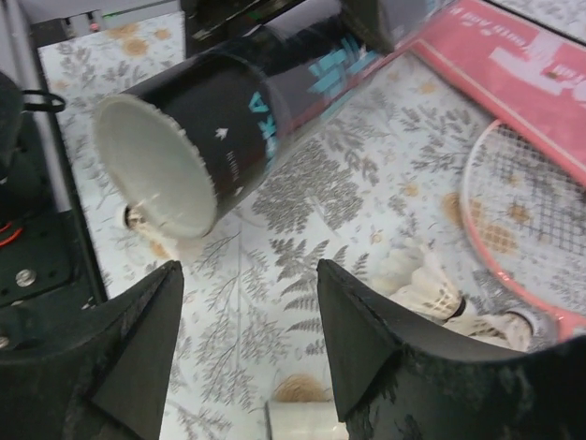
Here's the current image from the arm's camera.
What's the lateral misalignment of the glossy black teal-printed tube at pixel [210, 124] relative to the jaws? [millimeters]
left by 15 mm
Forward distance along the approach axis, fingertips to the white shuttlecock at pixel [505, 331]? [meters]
0.04 m
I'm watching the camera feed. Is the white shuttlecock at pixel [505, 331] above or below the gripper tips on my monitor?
below
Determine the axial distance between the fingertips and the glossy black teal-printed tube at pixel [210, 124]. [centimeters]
4 cm
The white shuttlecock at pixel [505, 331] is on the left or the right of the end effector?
right
